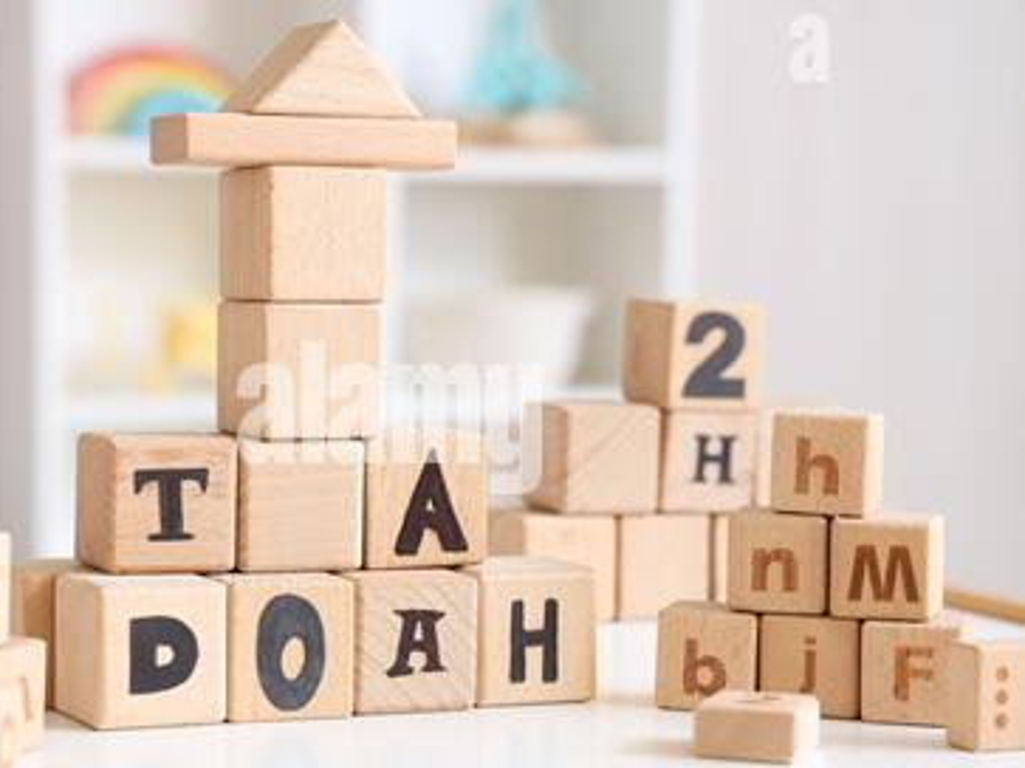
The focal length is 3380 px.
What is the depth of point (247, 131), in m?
0.941
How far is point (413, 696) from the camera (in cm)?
93.8
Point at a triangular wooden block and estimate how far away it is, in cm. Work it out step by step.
Pixel: (320, 80)
Endpoints: (249, 74), (405, 94)
Span in pixels = √((405 − 249)² + (94 − 74)²) = 157 px
True span ≈ 4.4 cm
Depth = focal length × true span / span in pixels = 3380 × 4.4 / 157 = 94.7 cm
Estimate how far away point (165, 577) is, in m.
0.925
